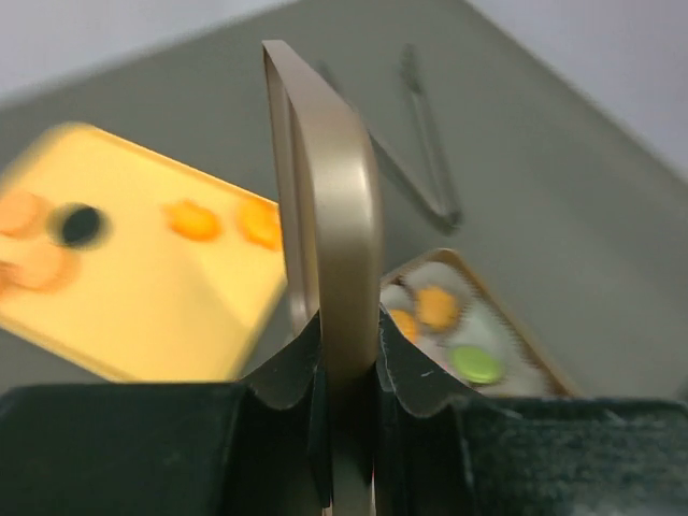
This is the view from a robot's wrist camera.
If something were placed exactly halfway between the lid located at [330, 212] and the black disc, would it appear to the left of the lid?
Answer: yes
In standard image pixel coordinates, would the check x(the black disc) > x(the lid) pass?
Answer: no
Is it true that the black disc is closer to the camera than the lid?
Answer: no
